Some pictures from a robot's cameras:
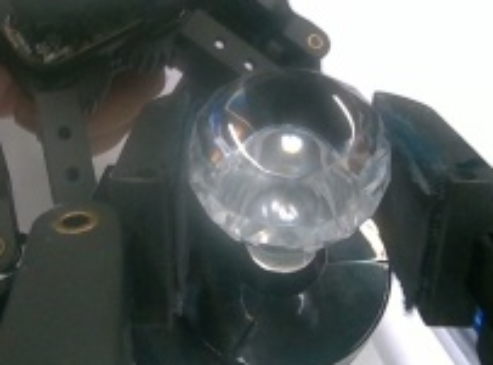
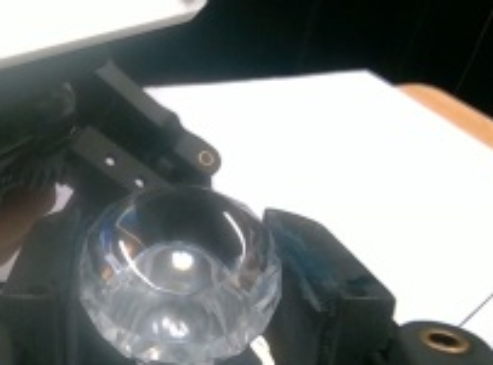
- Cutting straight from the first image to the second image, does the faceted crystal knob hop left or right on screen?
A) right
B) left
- B) left
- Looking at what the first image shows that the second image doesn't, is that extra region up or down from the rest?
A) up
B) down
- B) down
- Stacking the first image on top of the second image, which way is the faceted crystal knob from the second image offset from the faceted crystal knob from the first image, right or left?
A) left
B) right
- A) left
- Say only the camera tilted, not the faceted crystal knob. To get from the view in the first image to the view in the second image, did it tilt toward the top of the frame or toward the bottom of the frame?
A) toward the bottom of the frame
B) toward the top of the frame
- B) toward the top of the frame
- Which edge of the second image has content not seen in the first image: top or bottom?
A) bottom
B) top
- B) top
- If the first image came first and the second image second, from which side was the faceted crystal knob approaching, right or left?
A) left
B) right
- B) right
